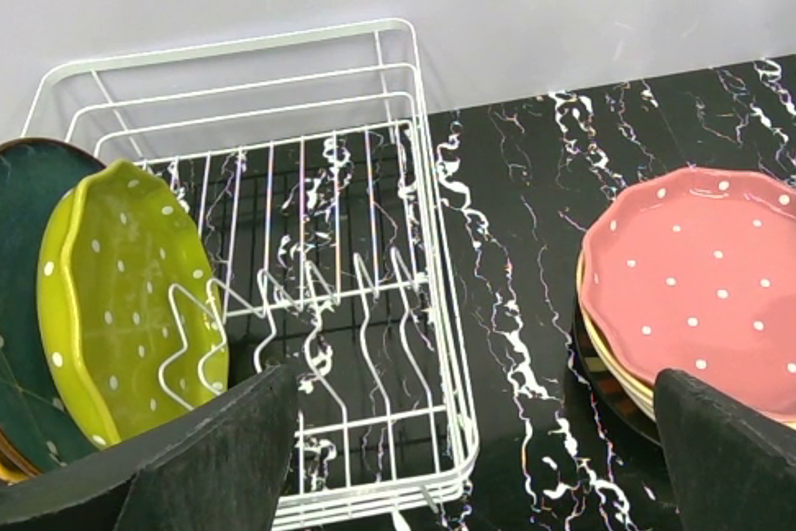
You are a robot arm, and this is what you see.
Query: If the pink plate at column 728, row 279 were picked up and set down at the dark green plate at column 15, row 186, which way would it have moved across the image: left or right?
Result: left
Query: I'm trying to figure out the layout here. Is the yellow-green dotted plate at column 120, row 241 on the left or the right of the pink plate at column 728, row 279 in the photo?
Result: left
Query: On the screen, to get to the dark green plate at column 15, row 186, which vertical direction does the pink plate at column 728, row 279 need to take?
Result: up
